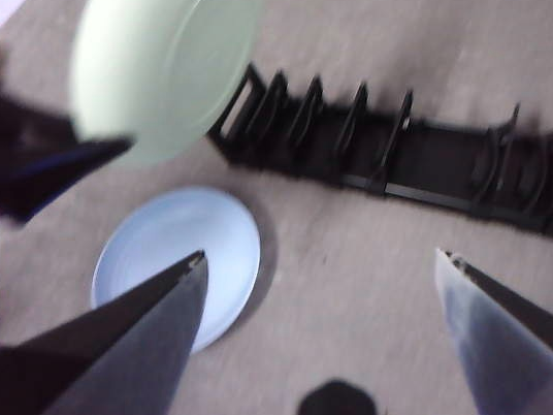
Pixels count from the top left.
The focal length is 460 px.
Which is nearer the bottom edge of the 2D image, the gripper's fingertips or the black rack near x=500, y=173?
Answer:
the gripper's fingertips
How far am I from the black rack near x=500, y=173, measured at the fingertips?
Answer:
40.0 centimetres
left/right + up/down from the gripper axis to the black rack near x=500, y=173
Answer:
17.9 centimetres to the right, then 10.6 centimetres down
